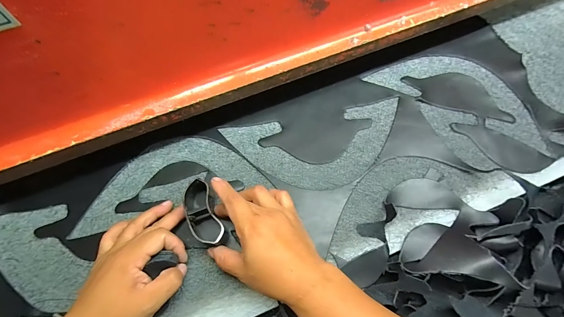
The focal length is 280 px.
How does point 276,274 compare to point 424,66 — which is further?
point 424,66

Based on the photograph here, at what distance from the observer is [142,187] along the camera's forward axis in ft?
1.205

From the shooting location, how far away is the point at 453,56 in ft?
1.477

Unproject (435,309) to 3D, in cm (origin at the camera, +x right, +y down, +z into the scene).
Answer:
(16.2, 16.0, 29.3)

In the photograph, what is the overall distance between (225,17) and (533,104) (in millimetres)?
440

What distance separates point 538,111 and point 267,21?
1.305 ft

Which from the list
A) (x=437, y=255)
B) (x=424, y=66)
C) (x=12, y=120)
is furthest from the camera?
(x=424, y=66)

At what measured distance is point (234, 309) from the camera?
29.9cm

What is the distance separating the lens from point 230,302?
0.994 feet

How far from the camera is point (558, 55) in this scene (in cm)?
44.1

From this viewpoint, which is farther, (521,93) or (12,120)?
(521,93)

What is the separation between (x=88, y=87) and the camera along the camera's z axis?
0.294 meters

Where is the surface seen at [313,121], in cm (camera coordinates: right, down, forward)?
(4.5, -5.4, 40.0)

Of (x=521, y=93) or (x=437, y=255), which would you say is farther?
(x=521, y=93)

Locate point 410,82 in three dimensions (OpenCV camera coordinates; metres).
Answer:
(0.199, -0.118, 0.430)

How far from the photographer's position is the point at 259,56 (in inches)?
13.95

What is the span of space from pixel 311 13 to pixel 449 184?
0.276m

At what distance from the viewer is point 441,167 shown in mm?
367

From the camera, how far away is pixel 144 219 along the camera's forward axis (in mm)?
325

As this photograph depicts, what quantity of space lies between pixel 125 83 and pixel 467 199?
0.429m

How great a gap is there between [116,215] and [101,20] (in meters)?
0.227

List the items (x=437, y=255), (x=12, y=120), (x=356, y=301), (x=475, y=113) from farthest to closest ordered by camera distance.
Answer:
1. (x=475, y=113)
2. (x=12, y=120)
3. (x=437, y=255)
4. (x=356, y=301)

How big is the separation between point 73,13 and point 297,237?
286 millimetres
